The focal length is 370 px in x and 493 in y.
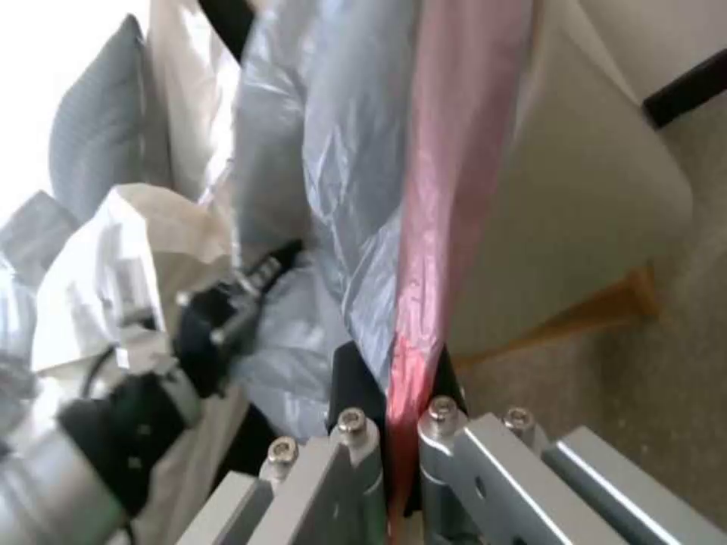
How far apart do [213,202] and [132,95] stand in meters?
0.223

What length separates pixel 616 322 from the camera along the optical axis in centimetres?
57.4

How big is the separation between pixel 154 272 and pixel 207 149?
0.399m

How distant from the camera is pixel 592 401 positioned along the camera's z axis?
0.544 meters

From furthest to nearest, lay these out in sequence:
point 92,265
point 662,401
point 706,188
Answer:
point 706,188, point 662,401, point 92,265

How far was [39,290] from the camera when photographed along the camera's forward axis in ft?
1.380

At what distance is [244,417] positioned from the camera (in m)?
0.539

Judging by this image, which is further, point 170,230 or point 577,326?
point 577,326

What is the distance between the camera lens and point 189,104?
73.6 cm

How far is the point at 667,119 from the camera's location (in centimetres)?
68.8

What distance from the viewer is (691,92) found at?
0.655 meters

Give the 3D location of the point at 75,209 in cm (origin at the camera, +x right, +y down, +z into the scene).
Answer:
(-51.8, -8.8, 65.5)

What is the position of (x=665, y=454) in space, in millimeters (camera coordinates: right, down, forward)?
(377, 169, 457)

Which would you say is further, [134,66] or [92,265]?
[134,66]

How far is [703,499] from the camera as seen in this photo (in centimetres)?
41.5

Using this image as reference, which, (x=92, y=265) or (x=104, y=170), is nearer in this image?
(x=92, y=265)

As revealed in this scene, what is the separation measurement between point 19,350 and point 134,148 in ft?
1.007

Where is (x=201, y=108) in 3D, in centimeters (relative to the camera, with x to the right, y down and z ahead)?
(-32.8, -25.1, 73.9)

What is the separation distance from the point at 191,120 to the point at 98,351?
1.439 feet

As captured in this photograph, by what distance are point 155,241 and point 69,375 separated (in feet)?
0.502

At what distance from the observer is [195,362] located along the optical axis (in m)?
0.238

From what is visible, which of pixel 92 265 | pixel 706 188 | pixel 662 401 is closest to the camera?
pixel 92 265

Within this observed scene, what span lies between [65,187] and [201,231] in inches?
15.25
